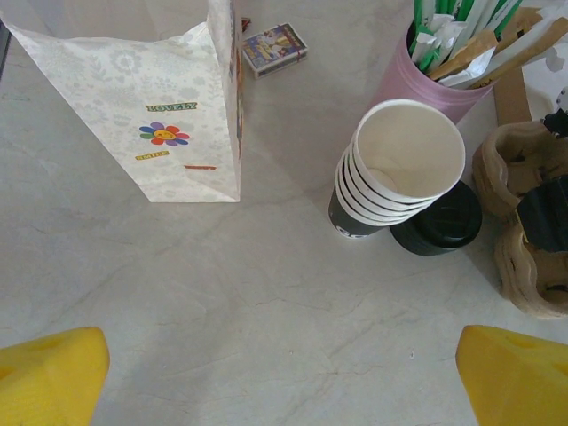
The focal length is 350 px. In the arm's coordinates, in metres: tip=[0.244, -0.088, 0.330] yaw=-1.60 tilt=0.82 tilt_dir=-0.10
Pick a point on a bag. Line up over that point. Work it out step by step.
Bag: at (152, 115)
Where the gripper would land: (258, 347)
Offset right in the picture: about -0.086 m
Offset up in the picture: about 0.163 m
Picture right, in the arm's axes = (cos(yaw), sin(yaw)) = (cos(-1.60), sin(-1.60)) = (-0.029, -1.000)
Picture up, in the arm's axes = (-sin(yaw), cos(yaw)) = (1.000, -0.029)
Move = offset right * picture right + offset up * picture up = -0.086 * (-0.029, -1.000) + 0.163 * (1.000, -0.029) = (0.165, 0.081) m
Goal = tip + move = (0.244, -0.088) + (0.165, 0.081) = (0.409, -0.007) m
Length of the move = sqrt(0.165^2 + 0.081^2) = 0.184 m
Lined up before the move (within 0.02 m)? 0.184 >= 0.02, so no
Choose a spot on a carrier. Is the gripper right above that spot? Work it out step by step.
Carrier: at (524, 275)
Where the gripper would land: (258, 347)
Offset right in the picture: about 0.266 m
Offset up in the picture: about 0.065 m
Picture right, in the arm's axes = (cos(yaw), sin(yaw)) = (cos(-1.60), sin(-1.60)) = (-0.029, -1.000)
Picture up, in the arm's axes = (-sin(yaw), cos(yaw)) = (1.000, -0.029)
Move = offset right * picture right + offset up * picture up = 0.266 * (-0.029, -1.000) + 0.065 * (1.000, -0.029) = (0.057, -0.268) m
Goal = tip + move = (0.244, -0.088) + (0.057, -0.268) = (0.301, -0.356) m
Length of the move = sqrt(0.057^2 + (-0.268)^2) = 0.274 m
Lined up (within 0.02 m)? 0.274 >= 0.02, so no
